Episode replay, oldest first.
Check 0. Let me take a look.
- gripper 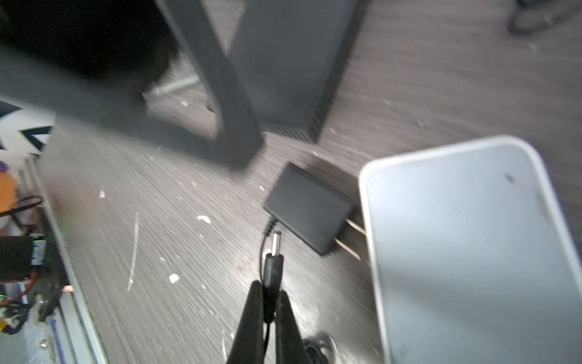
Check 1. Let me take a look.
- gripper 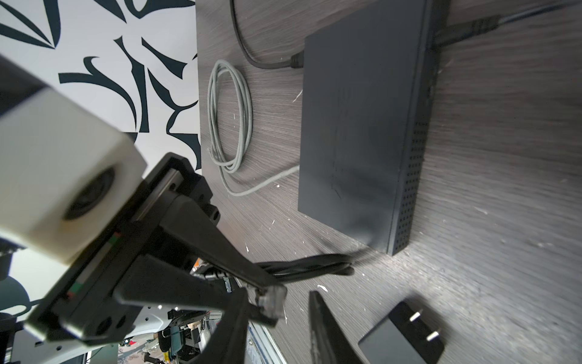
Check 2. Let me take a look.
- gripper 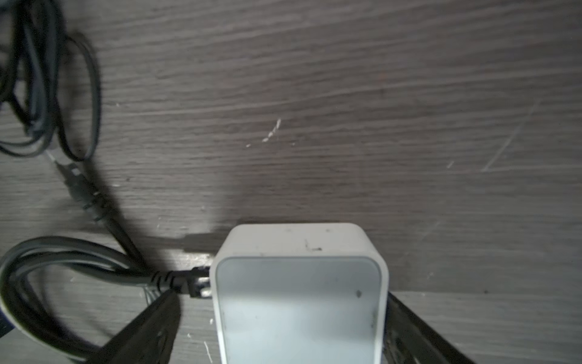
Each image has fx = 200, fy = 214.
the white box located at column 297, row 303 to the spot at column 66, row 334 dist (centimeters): 18.6
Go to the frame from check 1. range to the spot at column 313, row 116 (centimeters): 19.0
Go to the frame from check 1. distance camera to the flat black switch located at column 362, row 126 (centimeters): 15.1
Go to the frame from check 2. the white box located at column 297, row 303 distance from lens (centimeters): 7.8
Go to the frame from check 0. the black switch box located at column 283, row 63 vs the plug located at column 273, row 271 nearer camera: plug
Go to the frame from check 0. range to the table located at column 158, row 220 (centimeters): 21.9
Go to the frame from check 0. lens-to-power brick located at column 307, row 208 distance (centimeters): 12.0
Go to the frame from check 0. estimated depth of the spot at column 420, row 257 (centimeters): 9.3
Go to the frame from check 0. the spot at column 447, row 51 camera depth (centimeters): 12.4
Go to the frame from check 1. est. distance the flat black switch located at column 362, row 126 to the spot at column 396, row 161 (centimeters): 3.5
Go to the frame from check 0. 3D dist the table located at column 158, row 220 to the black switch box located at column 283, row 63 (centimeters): 19.2
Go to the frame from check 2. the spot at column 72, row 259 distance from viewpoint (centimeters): 10.6
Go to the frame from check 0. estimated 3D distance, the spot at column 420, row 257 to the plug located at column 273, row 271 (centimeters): 6.7
